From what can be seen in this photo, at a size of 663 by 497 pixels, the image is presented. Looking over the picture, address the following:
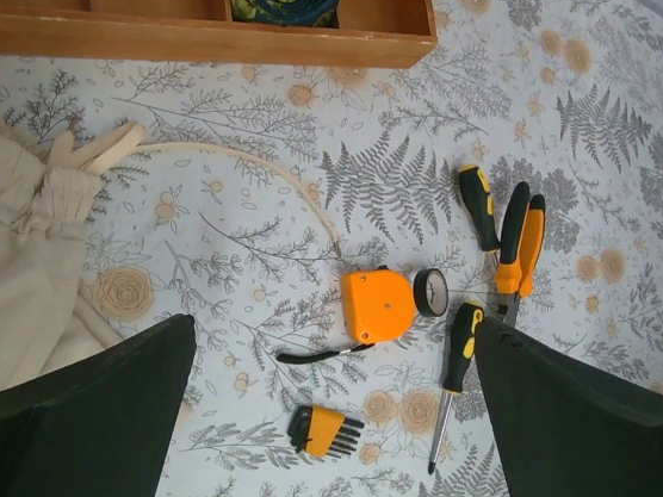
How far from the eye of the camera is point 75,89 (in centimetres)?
33.0

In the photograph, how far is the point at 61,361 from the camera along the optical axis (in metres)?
0.288

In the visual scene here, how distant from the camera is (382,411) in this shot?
0.389m

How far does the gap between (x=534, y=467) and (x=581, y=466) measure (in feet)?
0.072

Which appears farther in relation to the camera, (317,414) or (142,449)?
(317,414)

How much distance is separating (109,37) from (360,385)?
0.315 metres

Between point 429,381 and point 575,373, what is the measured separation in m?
0.331

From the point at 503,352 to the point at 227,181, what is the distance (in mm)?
283

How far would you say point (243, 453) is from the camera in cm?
34.5

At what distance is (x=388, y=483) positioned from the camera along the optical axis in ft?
1.261

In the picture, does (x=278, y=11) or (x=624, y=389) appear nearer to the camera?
(x=624, y=389)

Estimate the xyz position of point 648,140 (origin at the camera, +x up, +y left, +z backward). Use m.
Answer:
(0.131, -0.383, -0.550)

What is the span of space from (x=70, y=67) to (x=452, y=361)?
375 millimetres

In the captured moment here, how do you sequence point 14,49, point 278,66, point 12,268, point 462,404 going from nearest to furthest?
point 12,268
point 14,49
point 278,66
point 462,404

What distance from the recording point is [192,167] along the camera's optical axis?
35.3cm

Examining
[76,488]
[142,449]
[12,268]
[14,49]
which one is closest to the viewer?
[76,488]

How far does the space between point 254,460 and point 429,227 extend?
0.809ft

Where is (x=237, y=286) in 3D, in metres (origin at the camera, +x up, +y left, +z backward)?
(-0.029, 0.071, -0.357)

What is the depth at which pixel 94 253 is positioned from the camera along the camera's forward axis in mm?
323

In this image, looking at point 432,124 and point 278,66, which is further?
point 432,124

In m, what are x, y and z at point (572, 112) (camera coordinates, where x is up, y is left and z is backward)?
(0.150, -0.267, -0.507)

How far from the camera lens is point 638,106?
1.801 ft

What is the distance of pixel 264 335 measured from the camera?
0.360 metres
